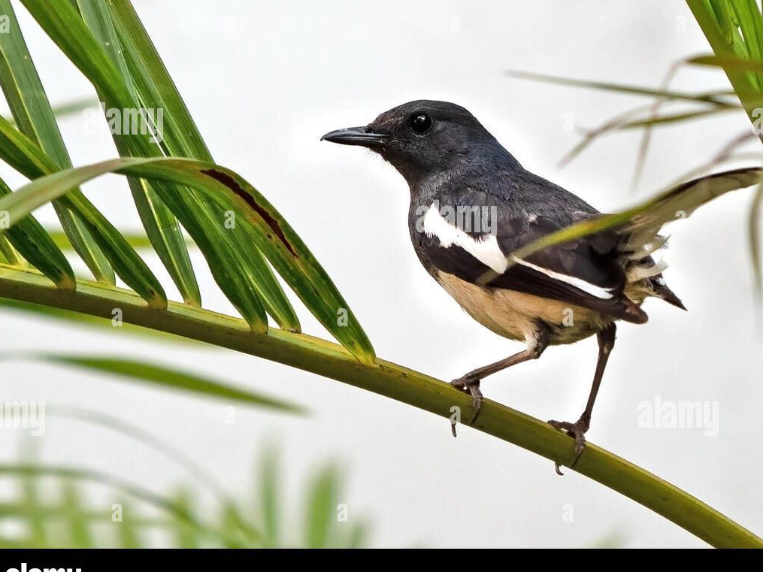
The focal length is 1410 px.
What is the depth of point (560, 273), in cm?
47.5
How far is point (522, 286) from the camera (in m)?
0.486
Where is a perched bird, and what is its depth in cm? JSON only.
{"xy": [512, 218], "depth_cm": 50.8}
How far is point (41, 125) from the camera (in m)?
0.383
